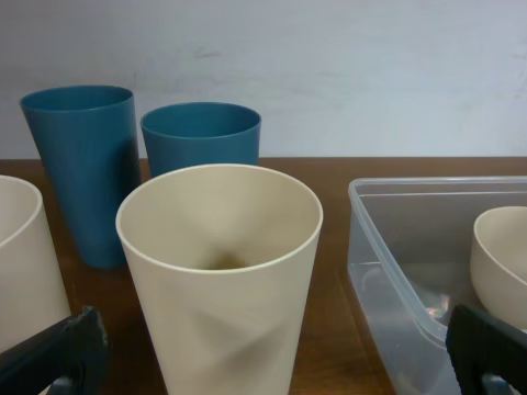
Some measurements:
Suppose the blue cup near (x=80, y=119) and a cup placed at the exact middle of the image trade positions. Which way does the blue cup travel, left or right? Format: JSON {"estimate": "right"}
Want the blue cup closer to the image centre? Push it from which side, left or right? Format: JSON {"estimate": "left"}
